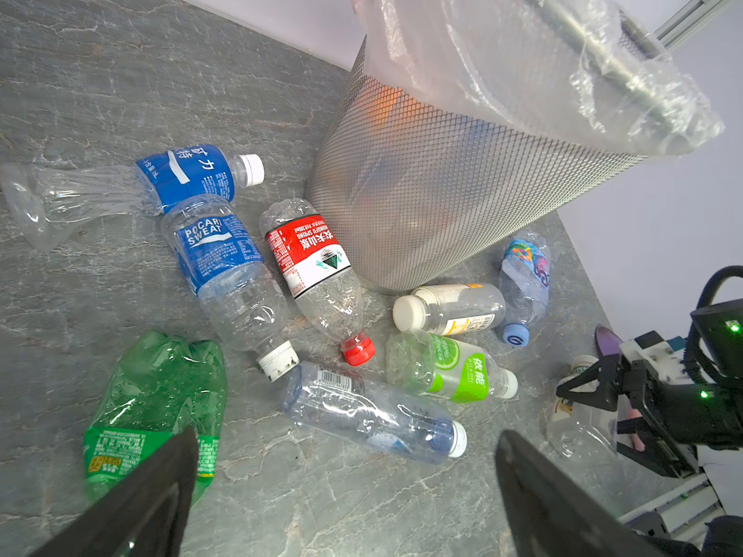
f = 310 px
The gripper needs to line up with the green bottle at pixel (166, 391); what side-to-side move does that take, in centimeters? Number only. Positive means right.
-12.2
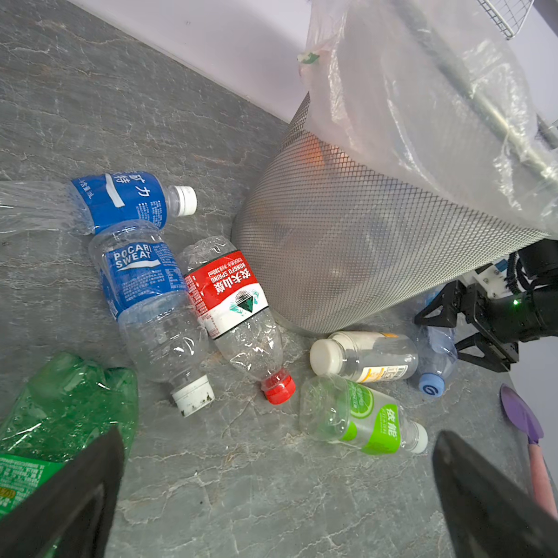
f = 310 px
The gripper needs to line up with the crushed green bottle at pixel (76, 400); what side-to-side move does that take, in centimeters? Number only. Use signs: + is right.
-13.1
